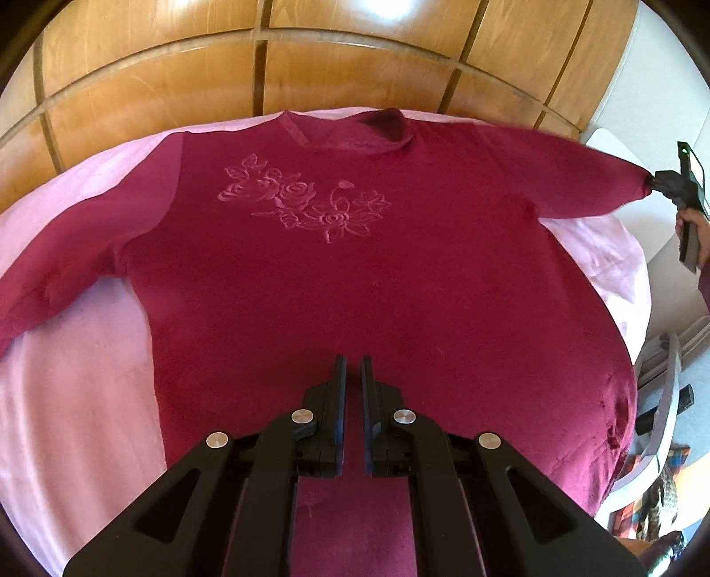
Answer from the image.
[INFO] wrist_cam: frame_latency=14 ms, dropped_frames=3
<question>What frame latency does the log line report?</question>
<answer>The log line reports a frame latency of 14 ms.</answer>
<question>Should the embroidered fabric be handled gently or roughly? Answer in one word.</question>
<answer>Gently</answer>
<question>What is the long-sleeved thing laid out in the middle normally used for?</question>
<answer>It is normally worn on the upper body as clothing.</answer>
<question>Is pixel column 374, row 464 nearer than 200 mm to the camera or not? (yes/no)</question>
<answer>Yes.</answer>
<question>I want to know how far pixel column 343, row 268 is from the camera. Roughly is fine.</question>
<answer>Maybe 172 mm.</answer>
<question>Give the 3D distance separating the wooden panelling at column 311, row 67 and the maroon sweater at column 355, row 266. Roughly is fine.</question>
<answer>About 371 mm apart.</answer>
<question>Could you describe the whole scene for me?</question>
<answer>A maroon long-sleeved top with embroidered flowers is spread out on a pale pink sheet, with shiny wooden panels behind it. Black gripper jaws reach in from the bottom, and at the right a hand holds a dark gripper-like device at the end of one sleeve. Some patterned cloth and other items are partly visible at the lower right.</answer>
